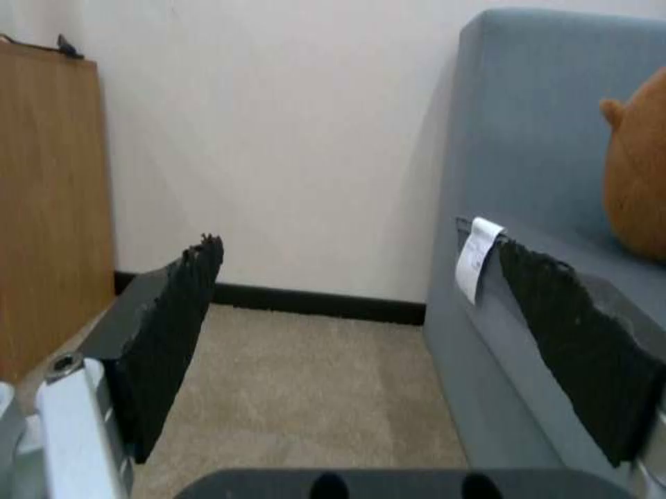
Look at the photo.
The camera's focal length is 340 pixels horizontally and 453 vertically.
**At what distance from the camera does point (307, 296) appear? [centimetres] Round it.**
Along the camera's viewing axis, point (307, 296) is 90 cm out.

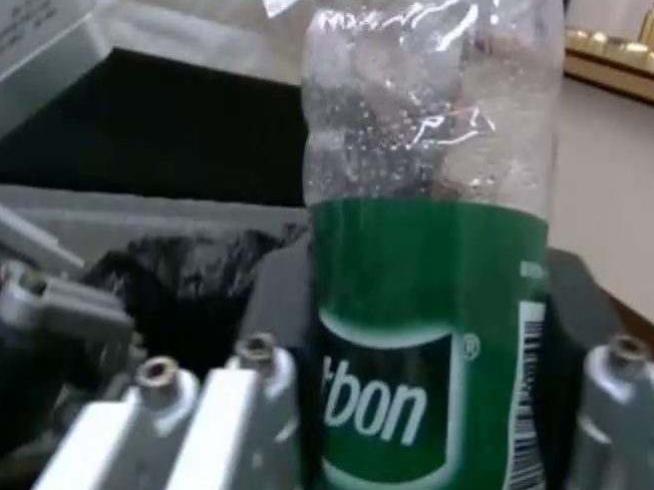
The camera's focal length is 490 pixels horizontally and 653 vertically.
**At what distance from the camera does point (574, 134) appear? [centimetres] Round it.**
Along the camera's viewing axis, point (574, 134) is 52 cm out.

